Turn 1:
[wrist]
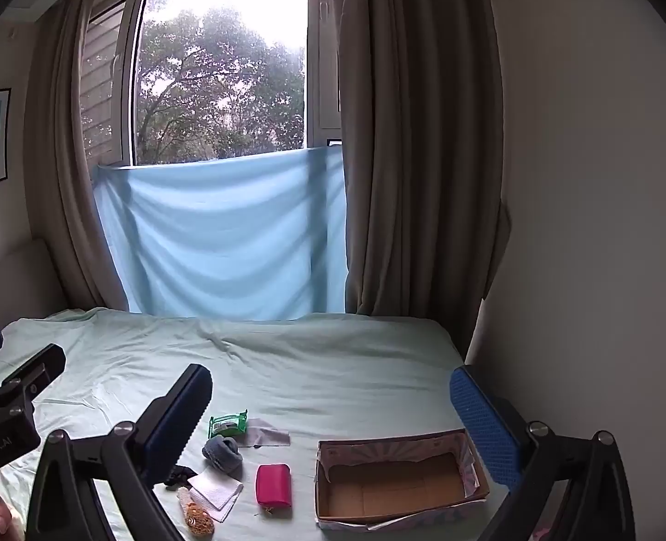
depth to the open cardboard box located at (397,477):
46.1 cm
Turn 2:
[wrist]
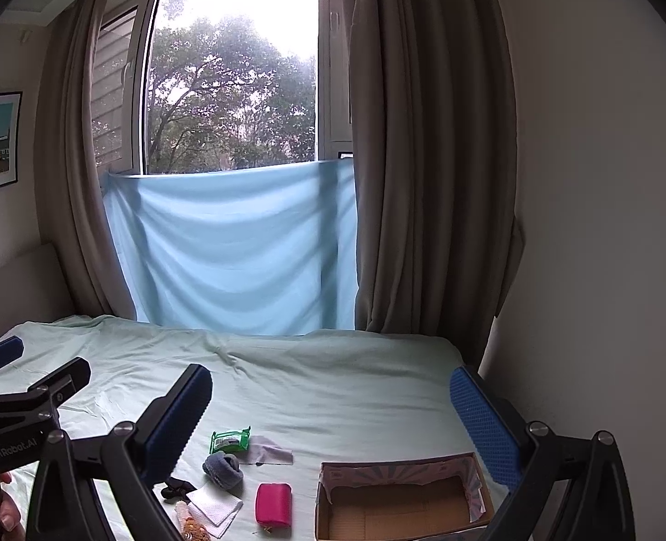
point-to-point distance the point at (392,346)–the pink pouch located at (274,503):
58.5 cm
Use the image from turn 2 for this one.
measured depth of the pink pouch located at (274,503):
39.7 cm
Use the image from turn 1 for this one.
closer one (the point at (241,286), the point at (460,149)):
The point at (460,149)
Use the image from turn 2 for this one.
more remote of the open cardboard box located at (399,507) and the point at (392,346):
The point at (392,346)
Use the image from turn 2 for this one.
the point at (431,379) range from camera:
74.7 cm
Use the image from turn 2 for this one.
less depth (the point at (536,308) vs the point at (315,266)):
The point at (536,308)
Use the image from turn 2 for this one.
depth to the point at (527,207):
70.4 cm
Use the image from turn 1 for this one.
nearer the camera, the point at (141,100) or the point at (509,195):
The point at (509,195)
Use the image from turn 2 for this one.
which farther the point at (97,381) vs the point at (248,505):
The point at (97,381)
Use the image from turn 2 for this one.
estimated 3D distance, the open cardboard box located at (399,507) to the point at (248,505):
30.7 cm
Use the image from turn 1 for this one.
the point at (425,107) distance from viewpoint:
75.5 cm
